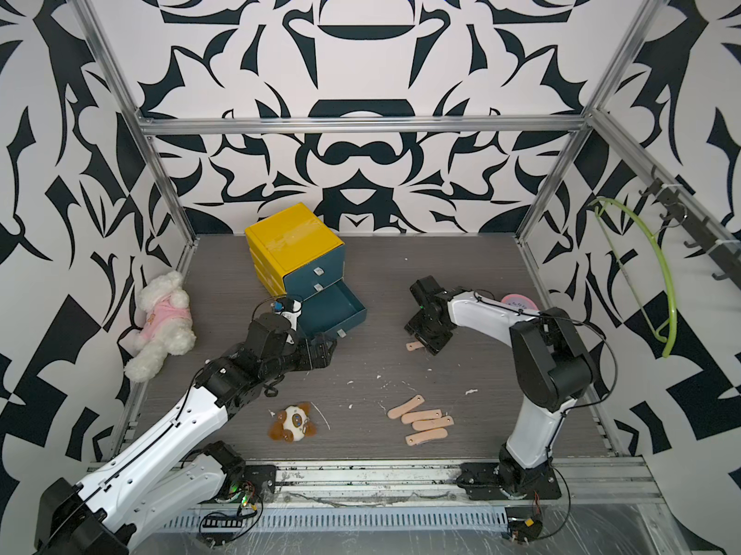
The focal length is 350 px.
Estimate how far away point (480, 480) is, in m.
0.753
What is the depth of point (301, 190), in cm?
112.6
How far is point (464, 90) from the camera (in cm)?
88.7
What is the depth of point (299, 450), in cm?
80.0
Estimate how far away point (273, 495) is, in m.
0.735
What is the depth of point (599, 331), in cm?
91.6
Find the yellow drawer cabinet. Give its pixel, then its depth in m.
(279, 247), 0.857 m
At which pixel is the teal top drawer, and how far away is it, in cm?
(309, 273), 86.6 cm
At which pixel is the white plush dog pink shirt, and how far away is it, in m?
(167, 327), 0.896 m
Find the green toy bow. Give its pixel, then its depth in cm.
(670, 342), 67.5 cm
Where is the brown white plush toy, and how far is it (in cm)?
(292, 423), 80.2 cm
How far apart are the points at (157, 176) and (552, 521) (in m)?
1.297
